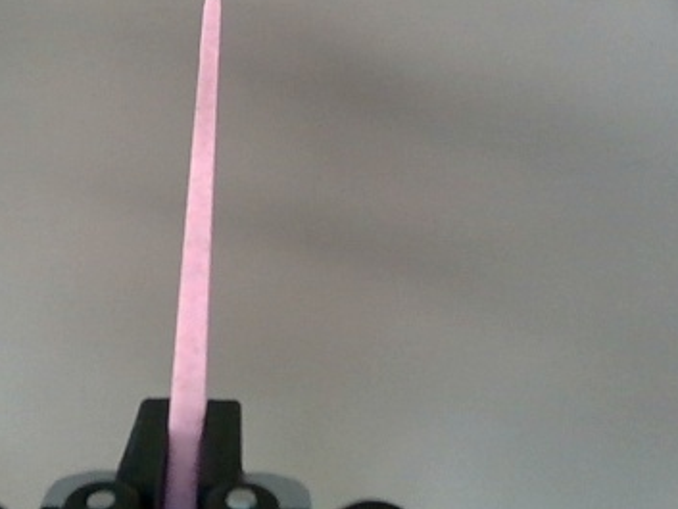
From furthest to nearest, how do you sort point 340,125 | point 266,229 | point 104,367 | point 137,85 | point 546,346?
point 546,346 → point 104,367 → point 266,229 → point 340,125 → point 137,85

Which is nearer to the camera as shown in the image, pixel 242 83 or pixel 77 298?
pixel 242 83

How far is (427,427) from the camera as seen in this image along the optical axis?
0.607 meters

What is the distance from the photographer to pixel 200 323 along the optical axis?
169 mm

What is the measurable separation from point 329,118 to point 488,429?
0.297 metres

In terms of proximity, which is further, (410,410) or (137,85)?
(410,410)

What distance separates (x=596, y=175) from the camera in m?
0.506

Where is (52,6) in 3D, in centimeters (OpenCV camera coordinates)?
(-16.2, -14.1, 39.5)

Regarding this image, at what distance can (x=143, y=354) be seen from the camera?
533 millimetres

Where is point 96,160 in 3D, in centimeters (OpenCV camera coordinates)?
(-15.1, -5.9, 44.9)

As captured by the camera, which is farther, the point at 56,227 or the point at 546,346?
the point at 546,346

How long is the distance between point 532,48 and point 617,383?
0.284 meters

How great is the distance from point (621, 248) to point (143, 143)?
1.092ft

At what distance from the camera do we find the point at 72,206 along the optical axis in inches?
18.22

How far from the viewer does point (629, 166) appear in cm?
50.6

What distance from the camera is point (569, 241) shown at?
53.1cm

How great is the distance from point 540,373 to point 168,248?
0.297 meters

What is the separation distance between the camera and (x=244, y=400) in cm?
56.8

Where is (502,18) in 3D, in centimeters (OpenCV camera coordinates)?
(9.6, -13.9, 44.0)

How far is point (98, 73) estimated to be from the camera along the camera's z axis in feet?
1.378

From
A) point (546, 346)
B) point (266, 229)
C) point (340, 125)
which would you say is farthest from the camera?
point (546, 346)

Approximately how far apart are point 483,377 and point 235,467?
472mm

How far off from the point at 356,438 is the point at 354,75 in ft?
0.973
